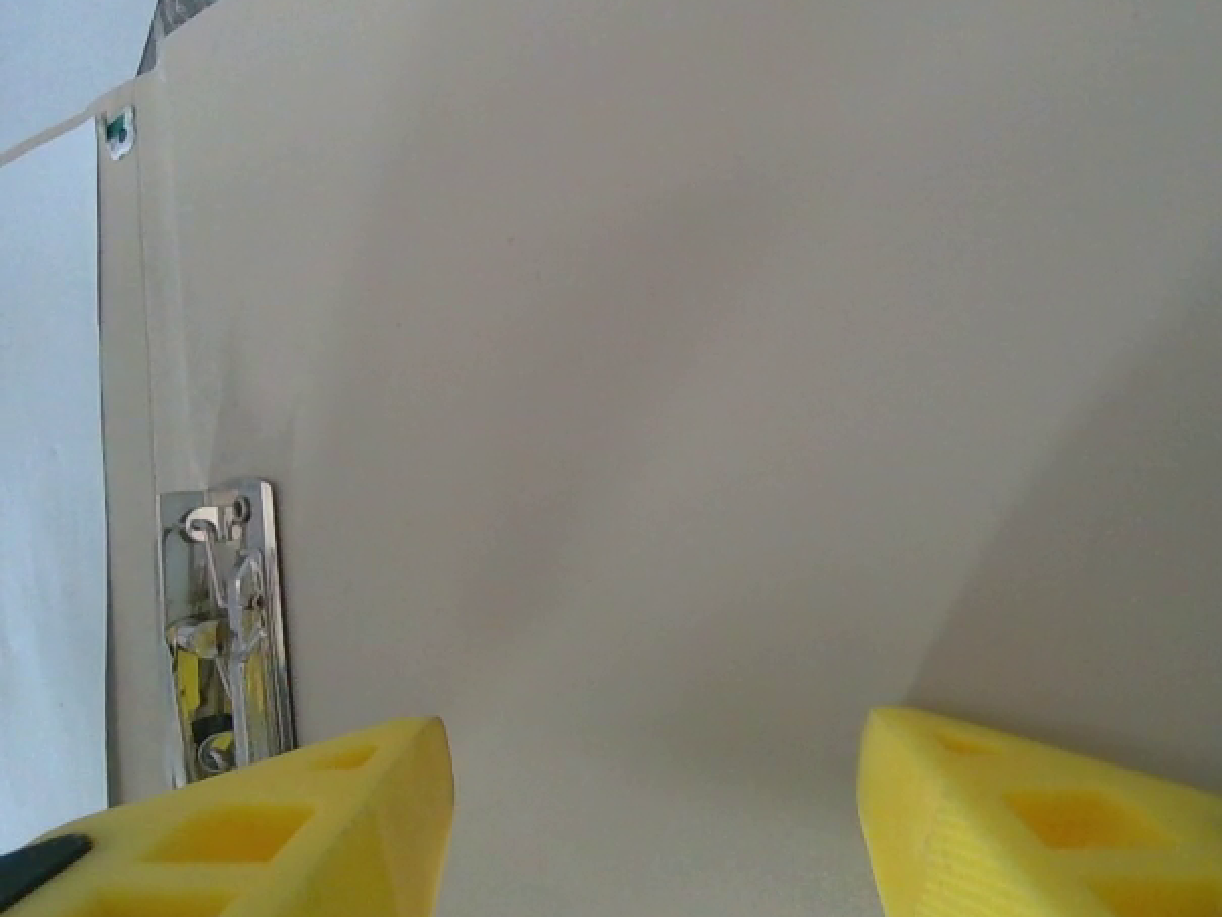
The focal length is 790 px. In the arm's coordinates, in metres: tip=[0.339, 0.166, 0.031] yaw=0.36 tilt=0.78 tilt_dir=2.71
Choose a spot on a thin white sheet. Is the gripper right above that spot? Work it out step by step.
Thin white sheet: pixel (51, 421)
Spot straight below the gripper: (730, 718)
Gap right in the image ≈ -0.231 m
Gap up in the image ≈ 0.060 m
Image right, in the arm's axes = (cos(yaw), sin(yaw)) = (cos(0.36), sin(0.36)) = (0.936, 0.352)
Image up, in the arm's axes = (-sin(yaw), cos(yaw)) = (-0.352, 0.936)
Move = gap right · image right + gap up · image up = -0.231 · (0.936, 0.352) + 0.060 · (-0.352, 0.936) = (-0.237, -0.025) m
New position = tip + move = (0.339, 0.166) + (-0.237, -0.025) = (0.102, 0.141) m
Distance to move = √((-0.237)² + (-0.025)²) = 0.238 m
Lined up (within 0.02 m)? 0.238 ≥ 0.02, so no
